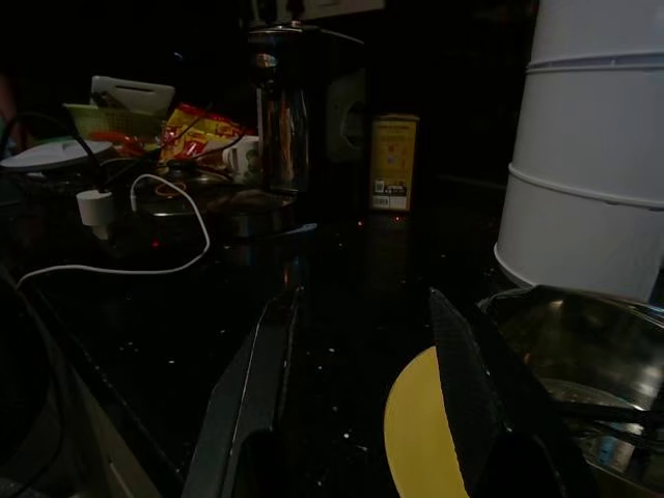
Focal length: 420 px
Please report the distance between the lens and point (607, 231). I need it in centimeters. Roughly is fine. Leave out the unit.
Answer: 34
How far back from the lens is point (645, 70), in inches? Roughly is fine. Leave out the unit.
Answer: 12
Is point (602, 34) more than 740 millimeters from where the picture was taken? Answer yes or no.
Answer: No.
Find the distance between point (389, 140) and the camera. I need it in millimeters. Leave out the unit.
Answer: 602
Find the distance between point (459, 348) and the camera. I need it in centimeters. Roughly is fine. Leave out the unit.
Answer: 9
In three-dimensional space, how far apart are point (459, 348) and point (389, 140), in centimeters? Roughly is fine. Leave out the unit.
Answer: 54
